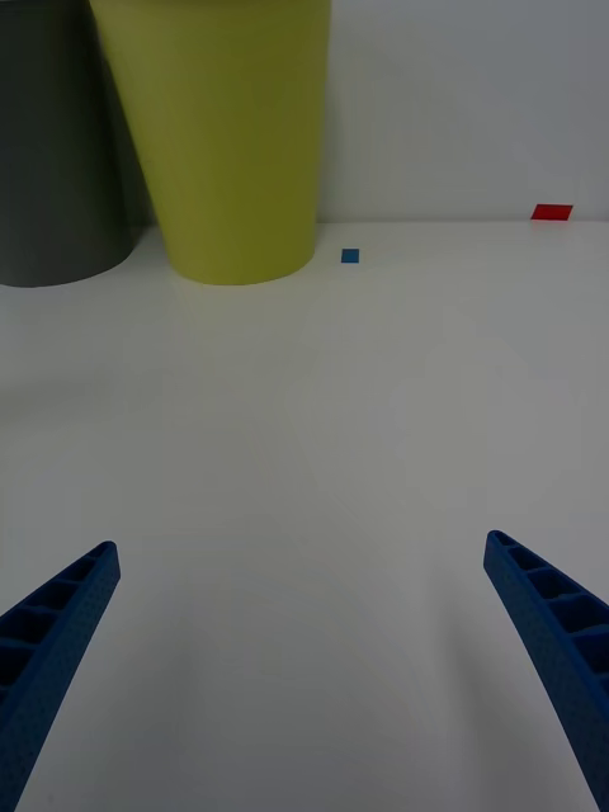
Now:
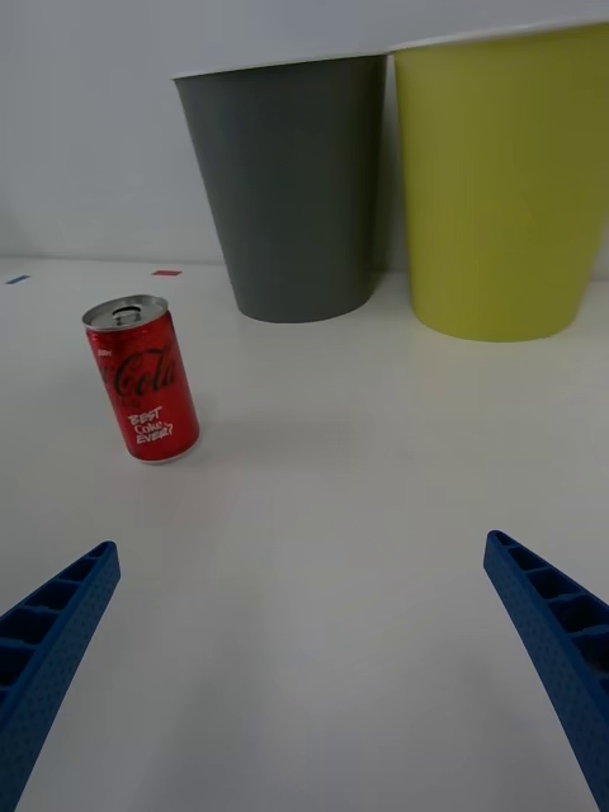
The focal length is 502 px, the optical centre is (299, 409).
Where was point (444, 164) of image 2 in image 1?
[157, 119]
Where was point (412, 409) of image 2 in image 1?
[159, 354]
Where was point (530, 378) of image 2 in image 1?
[266, 314]
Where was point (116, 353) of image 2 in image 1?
out of view
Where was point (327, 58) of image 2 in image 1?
[10, 0]
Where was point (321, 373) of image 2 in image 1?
[75, 333]
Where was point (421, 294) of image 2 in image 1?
[171, 247]
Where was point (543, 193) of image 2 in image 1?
[249, 146]
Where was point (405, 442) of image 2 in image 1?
[149, 385]
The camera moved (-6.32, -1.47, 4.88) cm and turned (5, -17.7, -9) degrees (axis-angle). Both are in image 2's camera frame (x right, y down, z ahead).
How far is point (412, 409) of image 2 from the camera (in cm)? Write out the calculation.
In image 1: (159, 354)
Lens distortion: small
Corrected for the turn = (159, 354) rotated by (-5, 17.7, 9) degrees = (324, 391)
Shift in x = 324 - 412 = -88 px
Pixels from centre = 324 - 299 = 25 px
Depth = (focal length * move right - pixels from centre * move ahead) / shift = (502 * (-6.32) - 25 * 4.88) / (-88) = (-3172.64 - 122) / (-88) = -3294.64 / (-88) = 37.4 cm
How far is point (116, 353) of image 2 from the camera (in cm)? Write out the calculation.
In image 1: out of view, so can't triangulate
Depth ~ 28.9 cm
